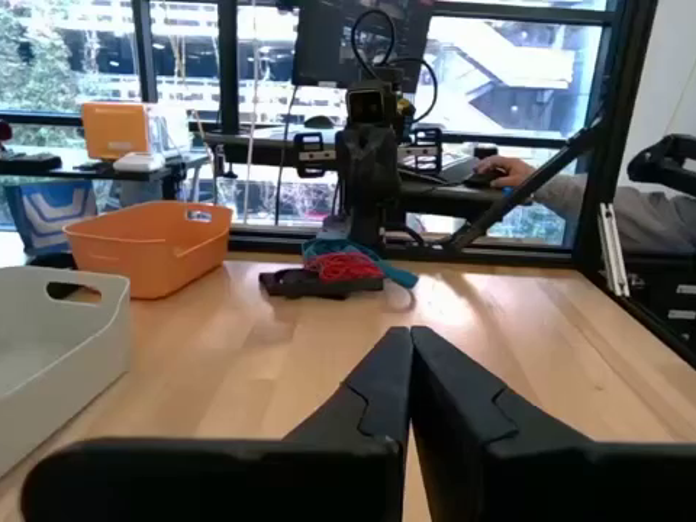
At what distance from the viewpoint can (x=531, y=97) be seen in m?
3.225

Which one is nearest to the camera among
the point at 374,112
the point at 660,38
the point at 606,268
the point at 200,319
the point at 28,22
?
the point at 200,319

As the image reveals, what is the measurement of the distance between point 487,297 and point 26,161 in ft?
6.674

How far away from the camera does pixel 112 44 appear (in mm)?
3256

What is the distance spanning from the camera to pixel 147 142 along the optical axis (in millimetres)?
2054

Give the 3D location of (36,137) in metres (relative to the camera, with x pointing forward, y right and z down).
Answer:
(3.414, -2.213, -0.883)

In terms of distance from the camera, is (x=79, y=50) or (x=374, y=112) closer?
(x=374, y=112)

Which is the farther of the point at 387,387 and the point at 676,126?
the point at 676,126

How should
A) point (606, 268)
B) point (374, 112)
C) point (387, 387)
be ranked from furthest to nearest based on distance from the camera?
point (606, 268), point (374, 112), point (387, 387)

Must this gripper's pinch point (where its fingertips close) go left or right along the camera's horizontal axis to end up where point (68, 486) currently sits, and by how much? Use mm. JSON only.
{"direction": "left", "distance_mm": 35}

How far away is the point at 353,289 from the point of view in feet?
1.974

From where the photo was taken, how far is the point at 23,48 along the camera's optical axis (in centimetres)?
327.2

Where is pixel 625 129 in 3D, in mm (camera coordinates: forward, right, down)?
(663, 403, -191)

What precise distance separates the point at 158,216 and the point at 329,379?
1.447 ft

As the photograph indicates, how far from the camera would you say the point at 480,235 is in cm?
72.3

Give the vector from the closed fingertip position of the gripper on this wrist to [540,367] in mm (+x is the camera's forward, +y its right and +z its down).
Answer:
(341, 174, 84)

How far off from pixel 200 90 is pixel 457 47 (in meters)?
1.783

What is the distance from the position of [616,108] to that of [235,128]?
0.841 meters

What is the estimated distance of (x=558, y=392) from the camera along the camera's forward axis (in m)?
0.409

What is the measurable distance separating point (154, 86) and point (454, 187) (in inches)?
116.25

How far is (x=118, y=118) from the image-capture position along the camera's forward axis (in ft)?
6.666

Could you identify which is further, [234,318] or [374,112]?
[374,112]

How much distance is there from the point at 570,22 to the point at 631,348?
3299mm

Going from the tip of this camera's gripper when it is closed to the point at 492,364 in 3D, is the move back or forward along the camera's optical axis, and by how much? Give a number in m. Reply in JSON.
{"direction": "forward", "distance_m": 0.344}

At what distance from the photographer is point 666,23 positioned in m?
2.874

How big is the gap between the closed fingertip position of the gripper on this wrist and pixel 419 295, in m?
0.508

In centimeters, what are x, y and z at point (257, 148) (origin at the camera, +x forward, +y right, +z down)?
(108.7, -20.7, -25.7)
